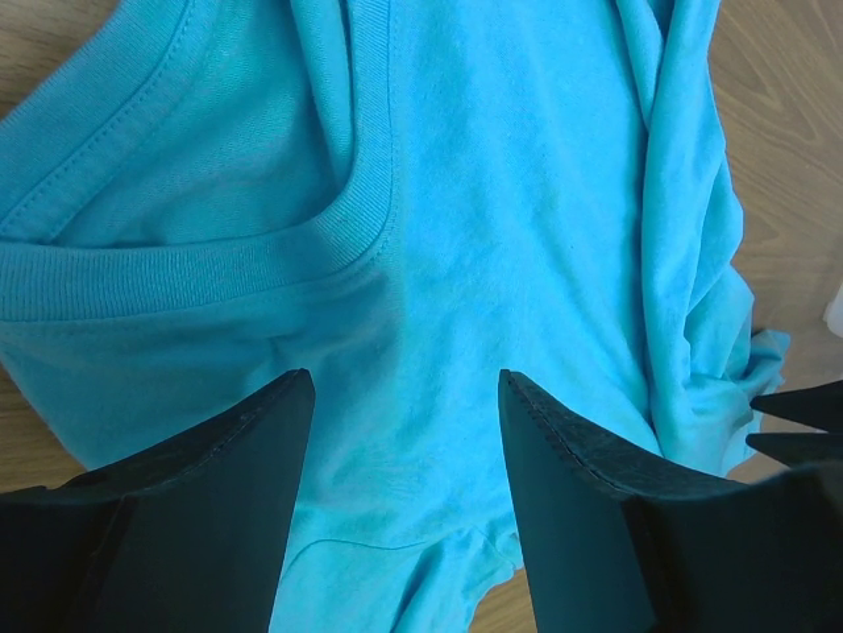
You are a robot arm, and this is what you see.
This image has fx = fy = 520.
Operator: How far ahead of the fingertips, in the direction they point, is the t-shirt at pixel (241, 264)? [cm] Digits only.
Robot: 2.2
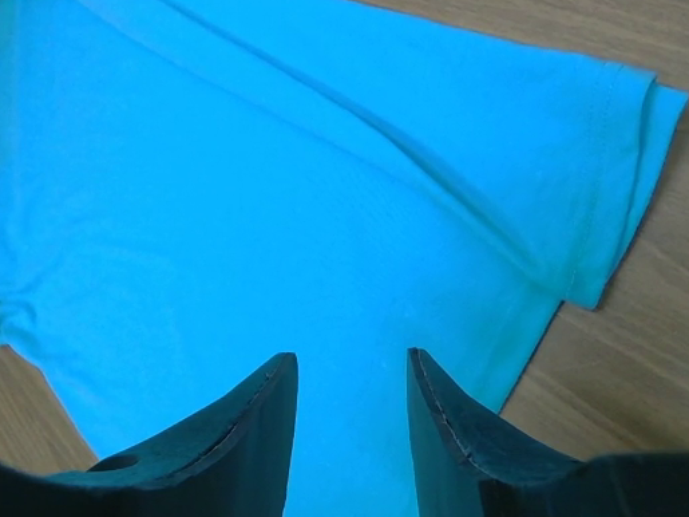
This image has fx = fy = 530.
Operator: How far ahead of the fingertips, in the direction they point, is the t-shirt at pixel (208, 170)? [cm] Digits only.
Robot: 18.5
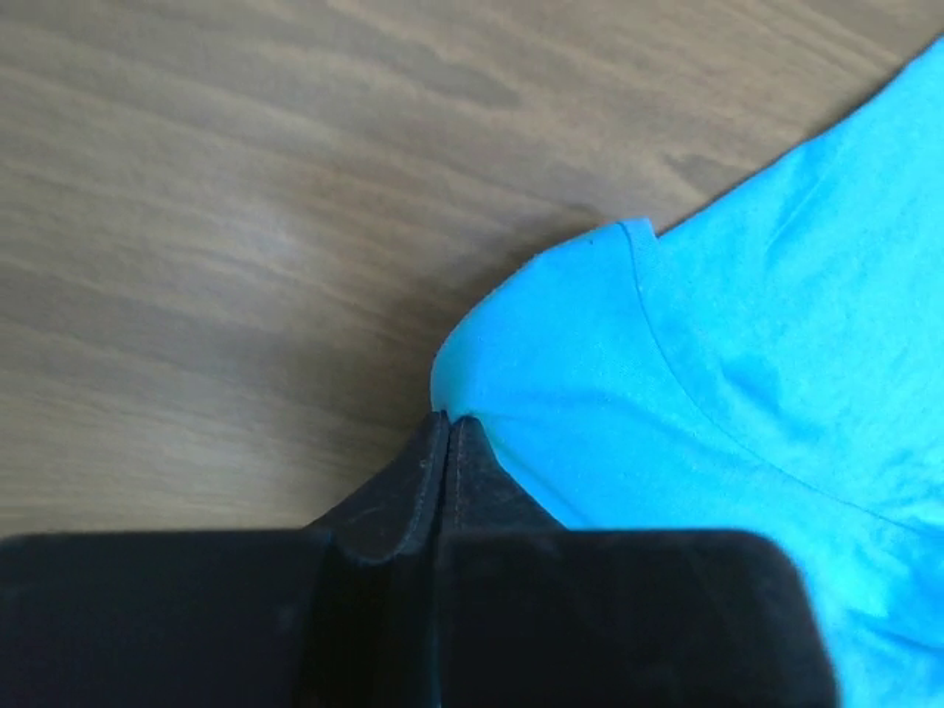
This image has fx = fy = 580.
Operator: How far ahead of the fingertips, in the direction they point, is the cloth at pixel (735, 372)? [cm] Digits only.
Robot: 3.9
